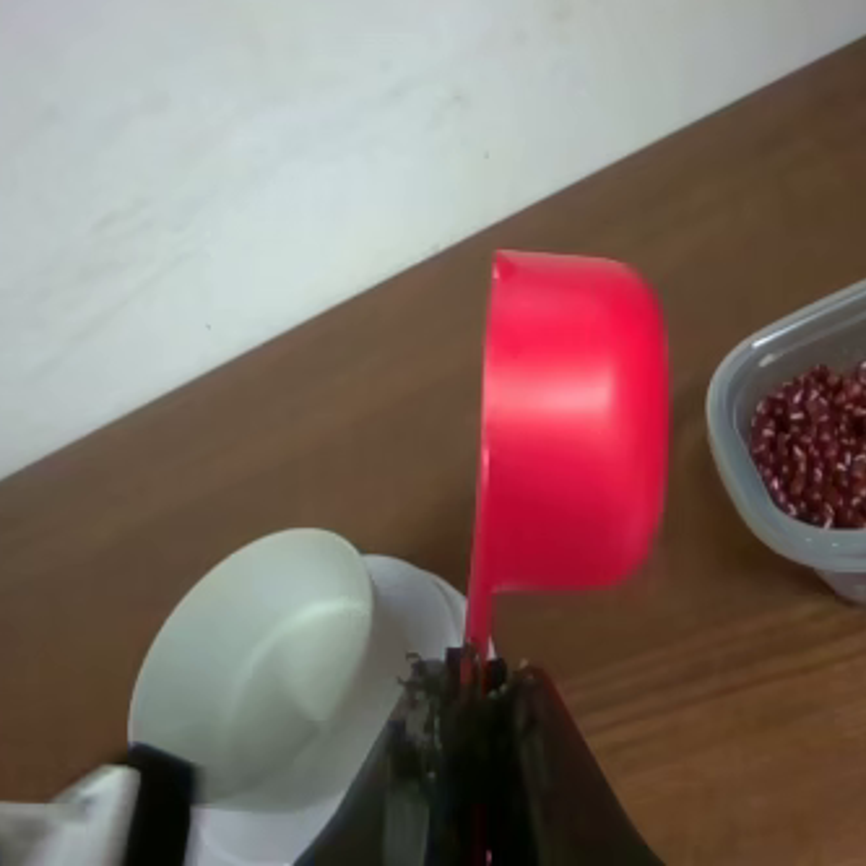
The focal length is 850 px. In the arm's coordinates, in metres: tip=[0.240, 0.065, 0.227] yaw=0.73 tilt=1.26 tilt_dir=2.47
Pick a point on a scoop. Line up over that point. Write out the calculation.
Scoop: at (573, 412)
Going straight down, the gripper lands: below the picture
Gap right in the picture ≈ 0.019 m
Gap up in the picture ≈ 0.020 m
Picture right, in the arm's axes = (cos(yaw), sin(yaw)) = (cos(0.73), sin(0.73)) = (0.745, 0.667)
Picture up, in the arm's axes = (-sin(yaw), cos(yaw)) = (-0.667, 0.745)
Move = gap right · picture right + gap up · picture up = 0.019 · (0.745, 0.667) + 0.020 · (-0.667, 0.745) = (0.001, 0.028) m
New position = tip + move = (0.240, 0.065) + (0.001, 0.028) = (0.241, 0.093) m
Distance to move = √(0.001² + 0.028²) = 0.028 m
Lined up to begin with (within 0.02 m)? 0.028 ≥ 0.02, so no
